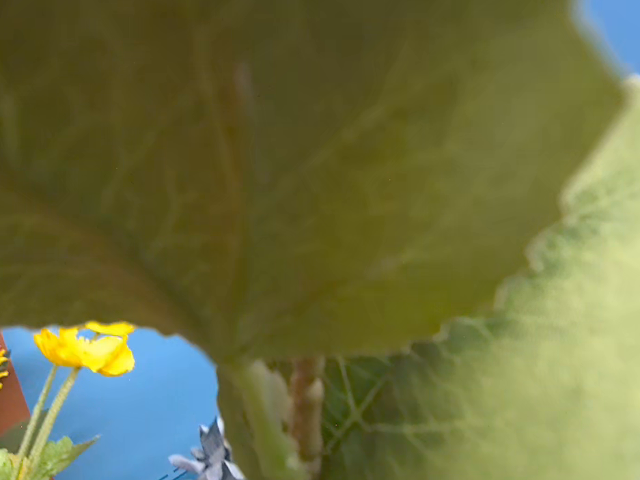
Say the depth of the spot at pixel (94,467).
[a] 60.4 cm
[b] 36.6 cm
[c] 22.1 cm
Answer:
a
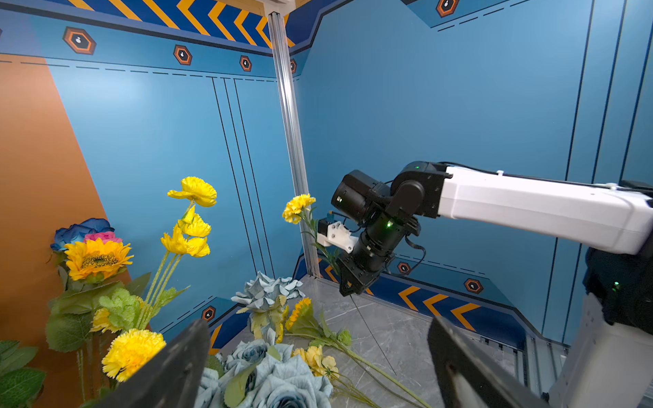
Say the depth of the spot at pixel (361,92).
[a] 69.1 cm
[b] 118.0 cm
[c] 201.4 cm
Answer:
a
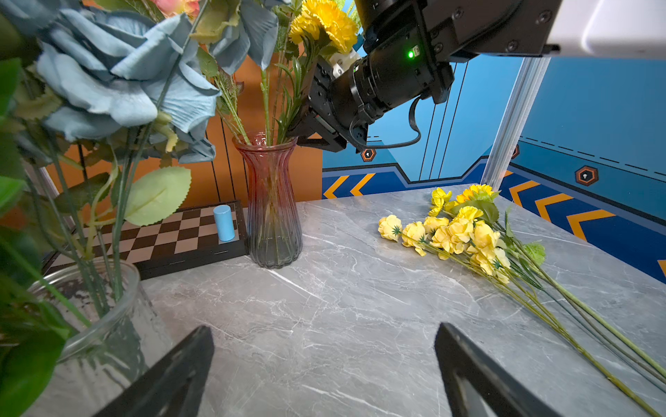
Say the depth of the spot at pixel (317,274).
[a] 42.3 cm
[b] 22.1 cm
[c] 11.6 cm
Answer:
a
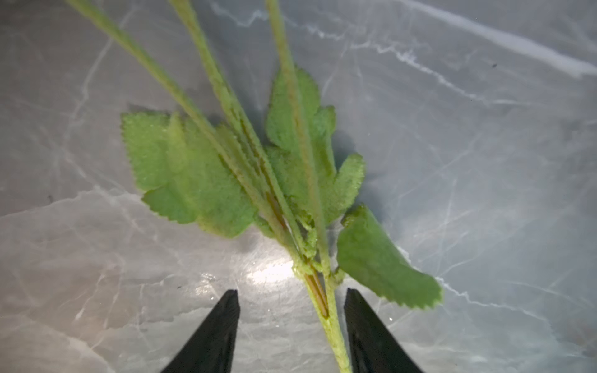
Say the depth of the spot at pixel (264,148).
[a] 4.4 cm
[b] 9.0 cm
Answer:
b
